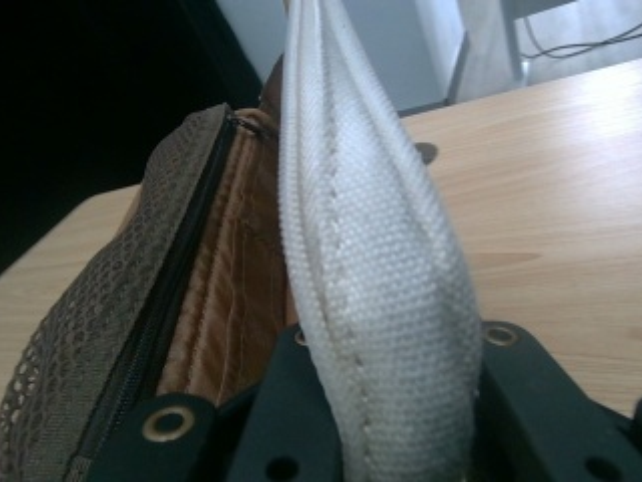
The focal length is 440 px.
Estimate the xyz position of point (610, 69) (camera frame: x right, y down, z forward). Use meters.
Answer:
(0.237, -0.140, 0.342)

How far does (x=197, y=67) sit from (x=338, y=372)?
1.462m

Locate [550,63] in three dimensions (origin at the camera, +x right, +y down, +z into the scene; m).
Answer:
(0.889, -0.687, 1.632)

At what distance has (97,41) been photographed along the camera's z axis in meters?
1.060

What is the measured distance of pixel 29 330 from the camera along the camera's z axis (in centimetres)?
43.3

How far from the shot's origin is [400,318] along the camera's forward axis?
2.51 inches

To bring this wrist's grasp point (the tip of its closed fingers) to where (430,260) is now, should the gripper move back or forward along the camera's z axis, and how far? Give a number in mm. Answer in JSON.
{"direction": "back", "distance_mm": 45}

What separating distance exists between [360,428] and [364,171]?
0.040 metres

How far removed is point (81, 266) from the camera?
0.504 meters

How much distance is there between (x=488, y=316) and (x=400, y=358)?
174 mm

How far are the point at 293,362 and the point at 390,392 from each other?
0.061 feet

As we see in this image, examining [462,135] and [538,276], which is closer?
[538,276]

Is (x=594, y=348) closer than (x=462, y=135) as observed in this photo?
Yes

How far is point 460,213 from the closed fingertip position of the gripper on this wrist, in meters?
0.196

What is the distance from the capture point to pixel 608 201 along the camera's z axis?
0.240 metres

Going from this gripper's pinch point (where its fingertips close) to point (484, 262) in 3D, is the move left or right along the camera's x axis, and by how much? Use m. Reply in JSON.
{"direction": "right", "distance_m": 0.080}

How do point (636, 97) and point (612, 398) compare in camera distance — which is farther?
point (636, 97)

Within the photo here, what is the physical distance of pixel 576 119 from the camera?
1.023 ft

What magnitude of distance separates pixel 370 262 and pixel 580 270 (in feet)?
0.638

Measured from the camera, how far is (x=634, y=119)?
0.929 feet

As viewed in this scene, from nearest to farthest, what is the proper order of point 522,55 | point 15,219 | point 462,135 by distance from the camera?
point 462,135 → point 15,219 → point 522,55

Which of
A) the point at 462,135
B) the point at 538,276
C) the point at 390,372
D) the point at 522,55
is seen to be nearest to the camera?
the point at 390,372

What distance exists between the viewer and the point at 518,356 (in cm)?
7.0

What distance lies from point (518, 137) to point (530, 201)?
8.3 cm

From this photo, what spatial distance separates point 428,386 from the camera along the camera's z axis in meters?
0.063

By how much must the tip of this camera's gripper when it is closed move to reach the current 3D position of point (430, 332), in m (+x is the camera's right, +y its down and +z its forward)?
(0.002, 0.007, -0.047)

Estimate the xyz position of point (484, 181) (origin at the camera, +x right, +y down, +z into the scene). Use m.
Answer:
(0.116, -0.042, 0.304)
